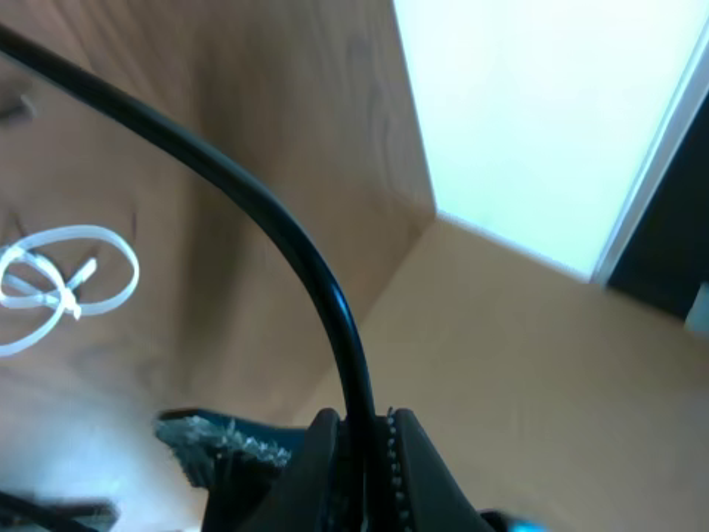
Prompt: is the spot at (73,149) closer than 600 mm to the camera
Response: Yes

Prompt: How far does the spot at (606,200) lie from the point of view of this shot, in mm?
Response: 705 mm

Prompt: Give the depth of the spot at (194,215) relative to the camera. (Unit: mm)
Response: 520 mm

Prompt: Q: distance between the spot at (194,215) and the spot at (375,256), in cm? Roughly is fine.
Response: 47 cm

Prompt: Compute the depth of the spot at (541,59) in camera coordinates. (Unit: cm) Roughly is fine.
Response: 56 cm

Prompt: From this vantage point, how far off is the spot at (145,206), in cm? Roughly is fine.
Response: 47 cm

